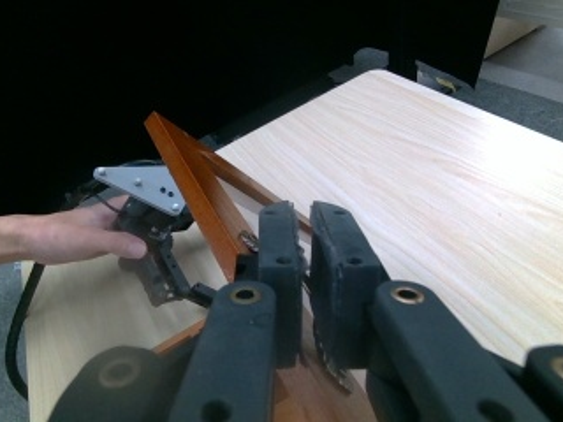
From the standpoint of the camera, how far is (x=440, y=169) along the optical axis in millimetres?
442

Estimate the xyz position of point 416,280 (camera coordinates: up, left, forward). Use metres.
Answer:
(-0.063, -0.122, 0.350)

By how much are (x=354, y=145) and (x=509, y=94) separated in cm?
145.7

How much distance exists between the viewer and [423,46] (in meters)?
1.452

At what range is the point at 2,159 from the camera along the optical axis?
911 mm

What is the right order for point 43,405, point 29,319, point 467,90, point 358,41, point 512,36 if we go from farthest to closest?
point 512,36 → point 467,90 → point 358,41 → point 29,319 → point 43,405

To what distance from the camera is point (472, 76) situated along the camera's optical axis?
1.361 metres

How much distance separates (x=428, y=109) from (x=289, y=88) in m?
0.868

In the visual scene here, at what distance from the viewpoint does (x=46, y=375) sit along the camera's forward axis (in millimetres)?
361

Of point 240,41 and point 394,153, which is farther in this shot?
point 240,41

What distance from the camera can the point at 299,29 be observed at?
122.7cm

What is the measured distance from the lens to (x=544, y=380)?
5.3 cm

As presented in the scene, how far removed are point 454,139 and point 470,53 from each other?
1.031 meters

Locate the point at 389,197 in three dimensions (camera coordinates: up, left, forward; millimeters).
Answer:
(15, -119, 428)

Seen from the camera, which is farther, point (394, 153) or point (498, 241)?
point (394, 153)

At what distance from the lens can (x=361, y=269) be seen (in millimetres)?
79

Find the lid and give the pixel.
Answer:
[189, 181]
